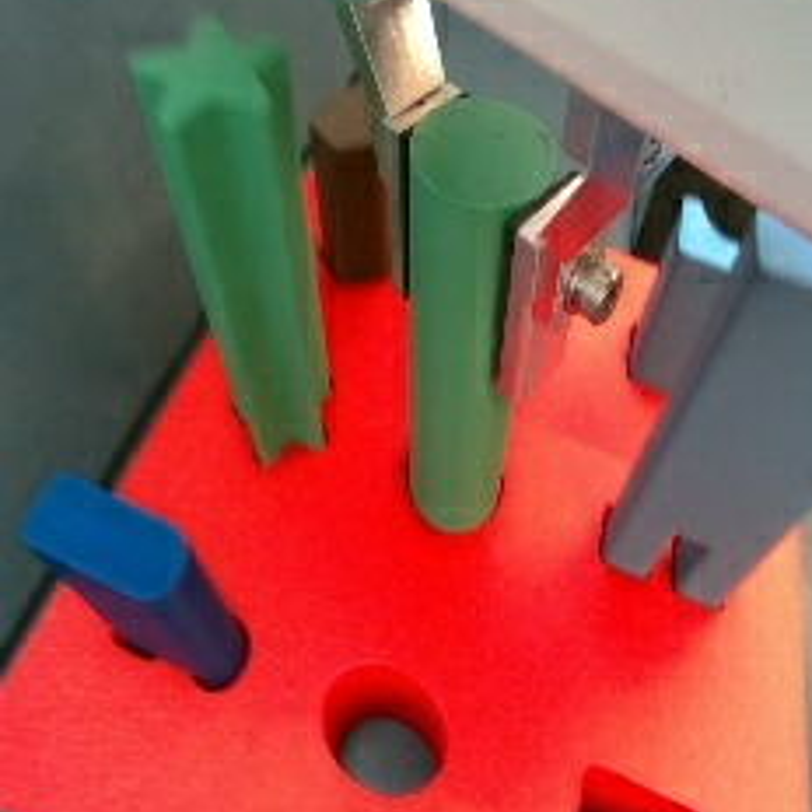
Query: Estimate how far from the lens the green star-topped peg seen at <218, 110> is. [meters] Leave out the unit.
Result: 0.120
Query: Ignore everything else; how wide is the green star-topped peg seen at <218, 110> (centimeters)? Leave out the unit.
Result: 3.0
